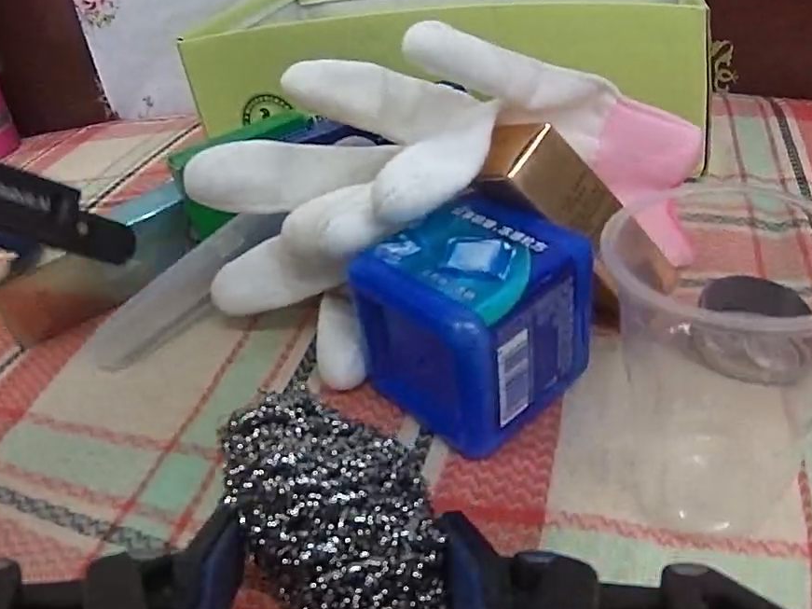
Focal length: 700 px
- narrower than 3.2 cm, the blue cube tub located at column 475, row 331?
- No.
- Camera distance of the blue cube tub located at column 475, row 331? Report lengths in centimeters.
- Around 17.4 cm.
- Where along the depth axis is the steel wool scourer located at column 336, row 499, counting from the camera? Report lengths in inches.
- Looks like 5.0 in.
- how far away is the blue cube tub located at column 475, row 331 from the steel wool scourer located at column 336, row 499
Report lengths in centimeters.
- Roughly 6.7 cm in a straight line.
